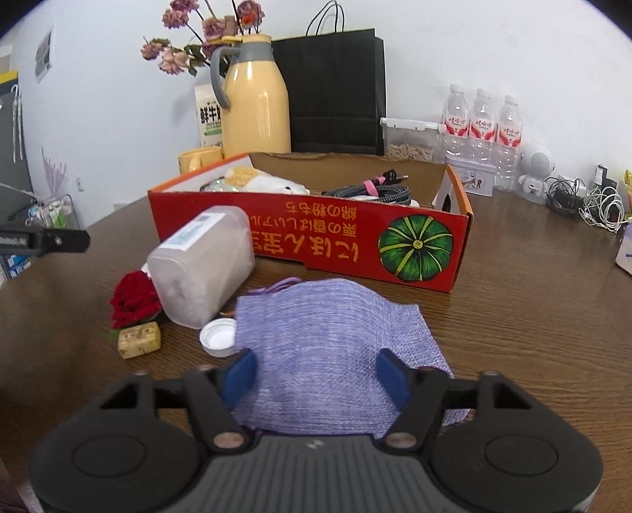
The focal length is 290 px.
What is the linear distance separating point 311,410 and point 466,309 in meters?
0.155

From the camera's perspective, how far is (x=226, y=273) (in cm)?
21.7

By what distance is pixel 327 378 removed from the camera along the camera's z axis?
0.143 meters

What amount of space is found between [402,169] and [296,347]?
34.4cm

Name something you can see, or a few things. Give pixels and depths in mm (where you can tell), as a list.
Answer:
- red cardboard box (316,245): 252 mm
- white cap (219,337): 186 mm
- clear plastic jar (205,268)
- small tan block (140,339): 180 mm
- purple woven pouch (328,336): 158 mm

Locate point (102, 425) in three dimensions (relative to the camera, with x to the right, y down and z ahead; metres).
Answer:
(-0.051, 0.033, 0.050)

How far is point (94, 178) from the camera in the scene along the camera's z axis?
1144mm

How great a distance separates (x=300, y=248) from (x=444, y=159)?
0.438m

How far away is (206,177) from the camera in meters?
0.376

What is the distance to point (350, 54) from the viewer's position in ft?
1.510

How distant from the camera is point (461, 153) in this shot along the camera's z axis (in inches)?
21.19

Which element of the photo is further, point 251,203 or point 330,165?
point 330,165

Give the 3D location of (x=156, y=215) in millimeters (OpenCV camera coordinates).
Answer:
(-187, -82, 302)

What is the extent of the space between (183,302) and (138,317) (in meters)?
0.039

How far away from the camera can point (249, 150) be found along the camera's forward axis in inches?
20.20

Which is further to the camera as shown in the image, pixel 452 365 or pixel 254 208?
pixel 254 208

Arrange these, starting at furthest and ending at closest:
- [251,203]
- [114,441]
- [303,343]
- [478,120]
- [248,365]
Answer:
[478,120] > [251,203] > [303,343] > [248,365] > [114,441]

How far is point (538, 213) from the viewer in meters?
0.442
